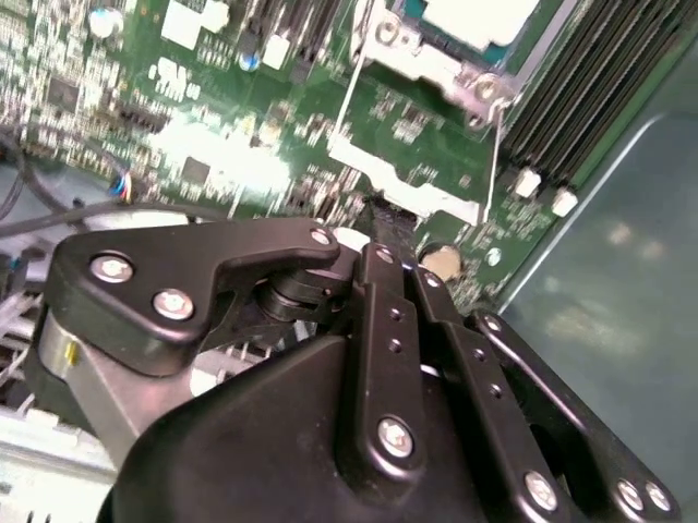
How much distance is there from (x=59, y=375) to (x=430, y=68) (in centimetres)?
15.9

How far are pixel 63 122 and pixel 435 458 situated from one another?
0.194 metres

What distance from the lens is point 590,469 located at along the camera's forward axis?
8.4 centimetres

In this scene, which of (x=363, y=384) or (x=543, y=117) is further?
(x=543, y=117)

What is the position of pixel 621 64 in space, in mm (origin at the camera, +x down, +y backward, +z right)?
(-80, -175, 112)

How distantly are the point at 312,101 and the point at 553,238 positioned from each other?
0.129 meters

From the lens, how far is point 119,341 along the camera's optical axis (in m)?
0.066

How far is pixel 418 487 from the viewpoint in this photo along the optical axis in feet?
0.212

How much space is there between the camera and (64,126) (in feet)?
0.591

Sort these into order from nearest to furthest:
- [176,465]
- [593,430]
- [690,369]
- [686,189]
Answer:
1. [176,465]
2. [593,430]
3. [690,369]
4. [686,189]

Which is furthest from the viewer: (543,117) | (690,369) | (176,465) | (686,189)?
(543,117)

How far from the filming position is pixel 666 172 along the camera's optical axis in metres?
0.164

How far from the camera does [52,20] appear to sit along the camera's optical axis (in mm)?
162

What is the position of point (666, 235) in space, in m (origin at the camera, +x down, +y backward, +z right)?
(-0.008, -0.154, 0.115)

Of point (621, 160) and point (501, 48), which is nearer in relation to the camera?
point (501, 48)

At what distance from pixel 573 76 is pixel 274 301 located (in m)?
0.156

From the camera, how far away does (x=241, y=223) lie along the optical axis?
103 mm

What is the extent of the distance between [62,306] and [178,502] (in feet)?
0.123

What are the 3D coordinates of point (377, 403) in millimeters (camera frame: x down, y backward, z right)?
(22, -67, 5)

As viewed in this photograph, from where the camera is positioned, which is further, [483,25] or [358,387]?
[483,25]

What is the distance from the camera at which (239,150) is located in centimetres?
18.8

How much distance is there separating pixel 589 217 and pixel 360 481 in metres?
0.178

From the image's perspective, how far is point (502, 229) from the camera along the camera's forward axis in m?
0.211
